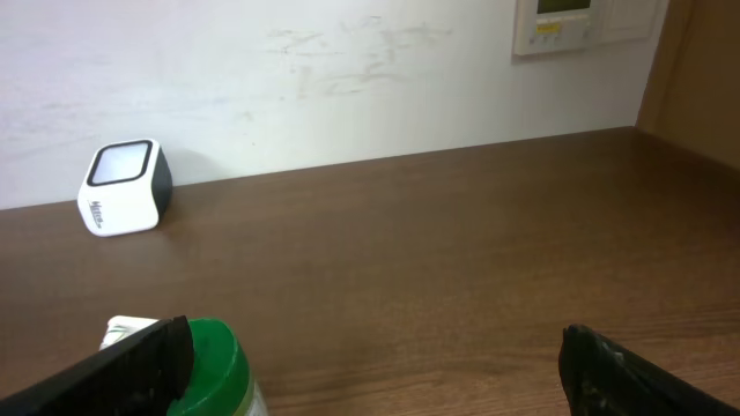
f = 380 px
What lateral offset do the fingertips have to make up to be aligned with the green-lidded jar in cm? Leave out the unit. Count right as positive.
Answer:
-7.3
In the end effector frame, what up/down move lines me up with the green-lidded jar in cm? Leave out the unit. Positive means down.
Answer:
+9.3
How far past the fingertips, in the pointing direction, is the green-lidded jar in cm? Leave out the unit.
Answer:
6.0
